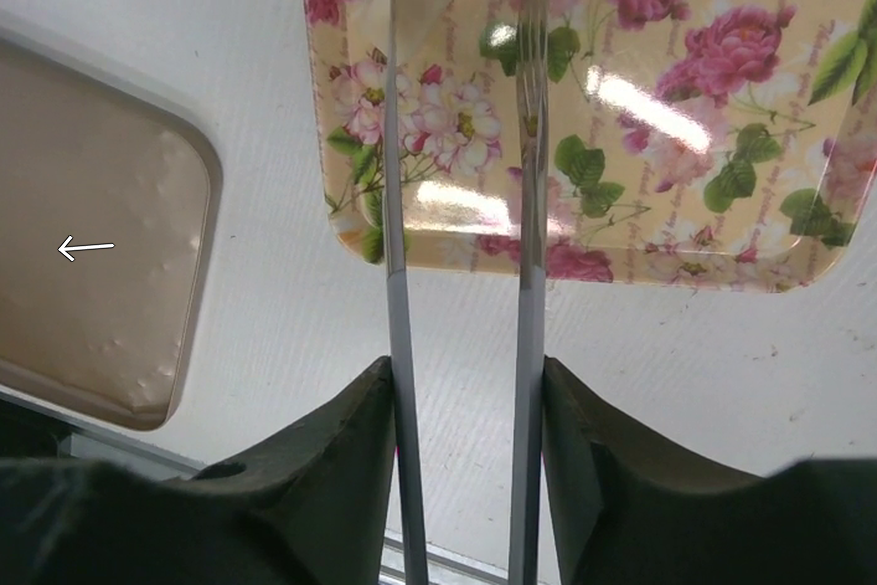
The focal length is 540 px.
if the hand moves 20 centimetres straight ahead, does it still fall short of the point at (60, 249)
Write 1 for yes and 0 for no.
0
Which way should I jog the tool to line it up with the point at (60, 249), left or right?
left
